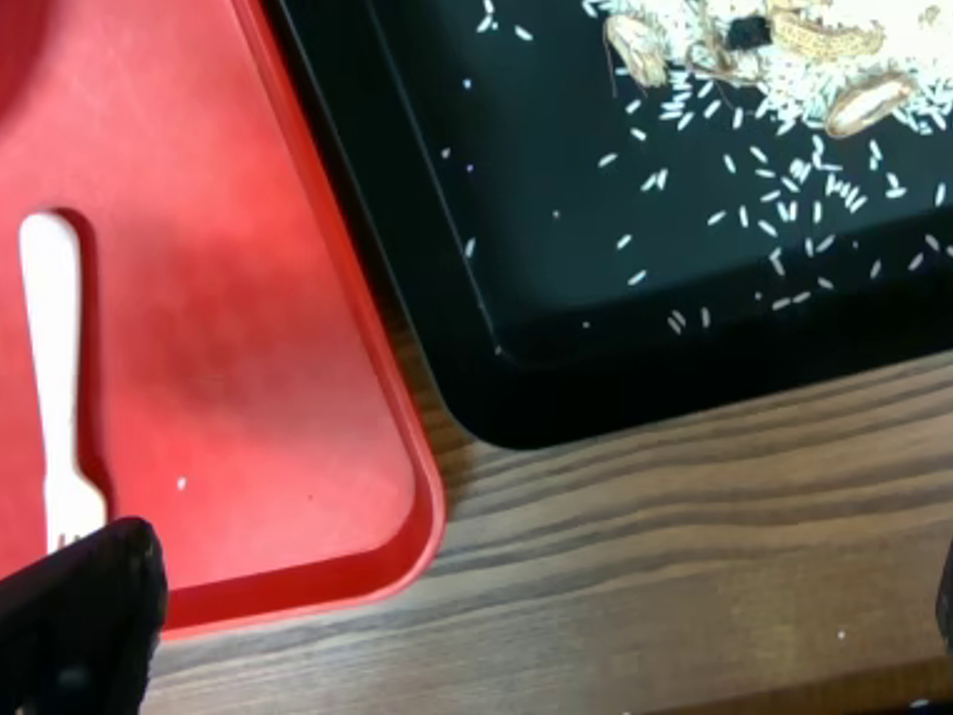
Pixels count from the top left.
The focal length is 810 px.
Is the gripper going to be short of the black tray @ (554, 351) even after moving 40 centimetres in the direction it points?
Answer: no
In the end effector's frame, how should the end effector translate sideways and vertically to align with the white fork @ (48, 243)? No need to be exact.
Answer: left by 18 centimetres / down by 4 centimetres
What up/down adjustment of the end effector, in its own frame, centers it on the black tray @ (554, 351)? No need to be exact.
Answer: down by 7 centimetres
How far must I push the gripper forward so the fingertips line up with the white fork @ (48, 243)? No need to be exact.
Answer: 19 centimetres
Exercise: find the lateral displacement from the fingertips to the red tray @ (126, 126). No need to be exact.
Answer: left by 15 centimetres
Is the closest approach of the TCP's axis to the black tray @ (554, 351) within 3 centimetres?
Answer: no
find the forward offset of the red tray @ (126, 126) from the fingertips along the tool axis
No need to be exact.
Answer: 20 centimetres
